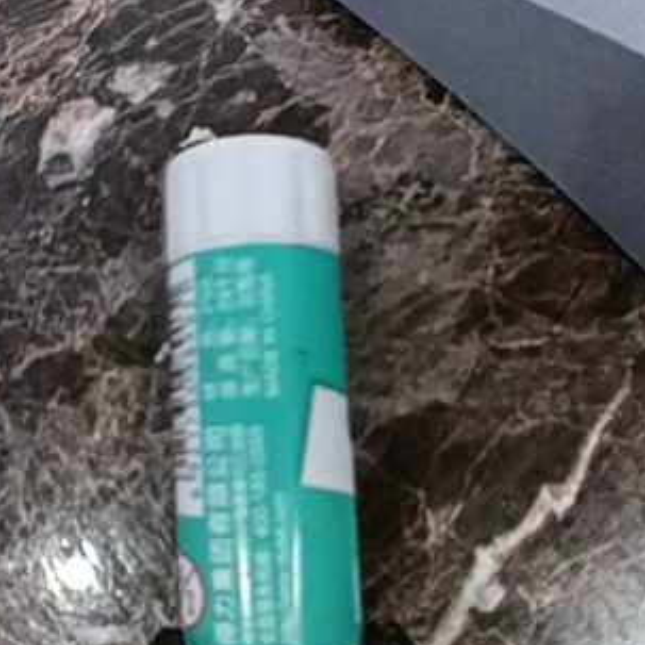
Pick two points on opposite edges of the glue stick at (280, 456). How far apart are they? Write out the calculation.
True span ≈ 2.1 cm
Opposite edges: (177, 461), (352, 453)
Apparent span = √((352 - 177)² + (461 - 453)²) = 175 px
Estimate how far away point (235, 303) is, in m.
0.087
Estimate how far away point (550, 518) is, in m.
0.097
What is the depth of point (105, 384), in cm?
11.1
